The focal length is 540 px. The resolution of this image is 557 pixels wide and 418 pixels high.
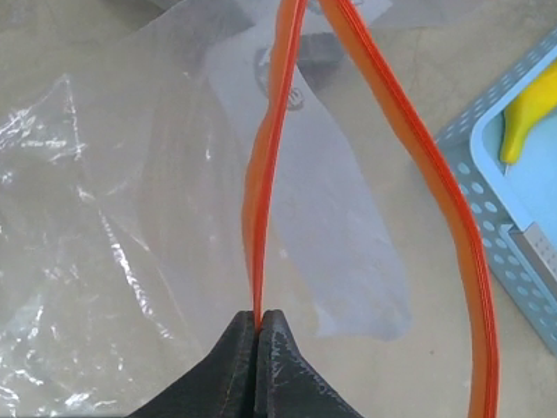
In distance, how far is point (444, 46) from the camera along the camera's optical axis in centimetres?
39.3

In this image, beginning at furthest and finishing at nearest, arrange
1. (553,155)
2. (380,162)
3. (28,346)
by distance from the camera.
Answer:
(553,155) → (380,162) → (28,346)

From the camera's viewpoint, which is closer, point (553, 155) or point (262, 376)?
point (262, 376)

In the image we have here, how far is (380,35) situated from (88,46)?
0.632ft

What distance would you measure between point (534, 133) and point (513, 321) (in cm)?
14.1

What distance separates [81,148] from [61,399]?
14.3 cm

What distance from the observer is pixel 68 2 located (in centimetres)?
32.3

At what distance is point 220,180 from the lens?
318 mm

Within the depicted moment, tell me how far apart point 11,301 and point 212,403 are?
0.26m

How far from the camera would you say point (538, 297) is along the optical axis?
0.35 m

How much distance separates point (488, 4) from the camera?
0.41 m

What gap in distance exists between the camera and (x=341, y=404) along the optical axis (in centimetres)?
7.9

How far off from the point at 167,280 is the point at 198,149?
0.08m

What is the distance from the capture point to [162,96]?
1.051ft

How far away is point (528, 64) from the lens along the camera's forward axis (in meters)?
0.34

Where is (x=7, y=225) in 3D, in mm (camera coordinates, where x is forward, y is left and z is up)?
(303, 151, -9)

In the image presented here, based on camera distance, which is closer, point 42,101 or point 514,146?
point 42,101

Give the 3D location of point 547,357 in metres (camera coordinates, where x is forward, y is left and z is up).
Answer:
(0.396, -0.203, -0.111)

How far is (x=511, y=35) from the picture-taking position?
0.41 m

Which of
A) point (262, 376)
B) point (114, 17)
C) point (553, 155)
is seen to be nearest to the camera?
point (262, 376)

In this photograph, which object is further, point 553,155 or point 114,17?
point 553,155

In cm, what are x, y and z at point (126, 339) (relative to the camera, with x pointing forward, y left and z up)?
(31.4, 8.9, -7.6)
